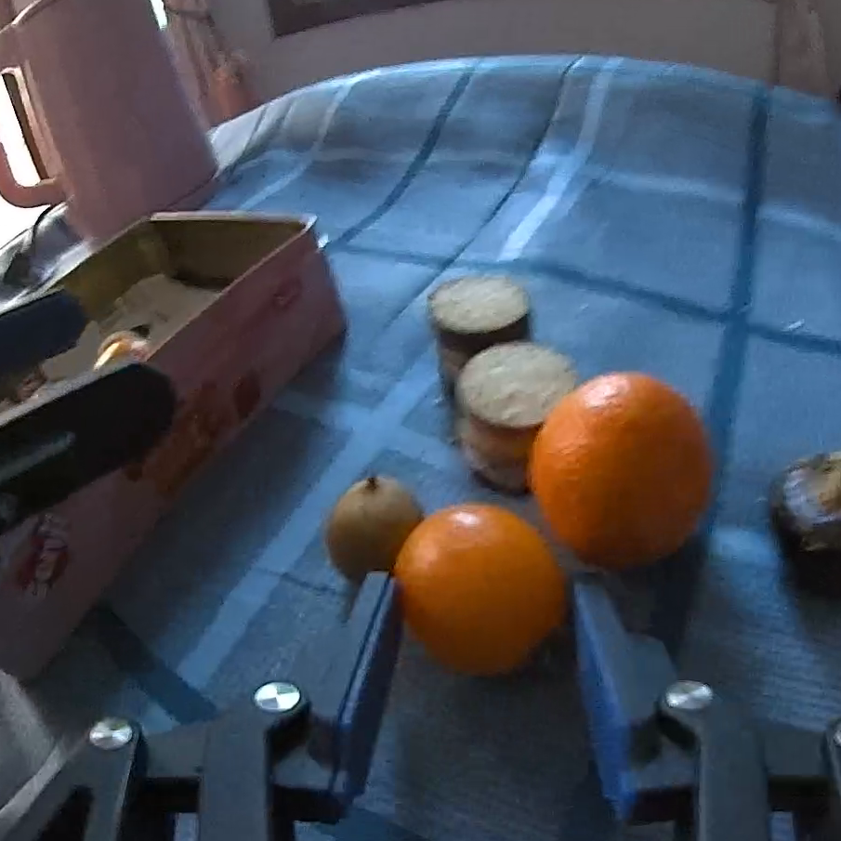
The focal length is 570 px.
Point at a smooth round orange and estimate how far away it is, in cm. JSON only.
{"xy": [480, 582], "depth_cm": 10.9}
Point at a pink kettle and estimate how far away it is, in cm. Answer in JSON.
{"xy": [114, 116], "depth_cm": 30.8}
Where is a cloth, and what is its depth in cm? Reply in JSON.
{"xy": [836, 280], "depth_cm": 22.0}
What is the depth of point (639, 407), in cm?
12.3
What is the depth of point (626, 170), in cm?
28.9
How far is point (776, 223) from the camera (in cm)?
25.2
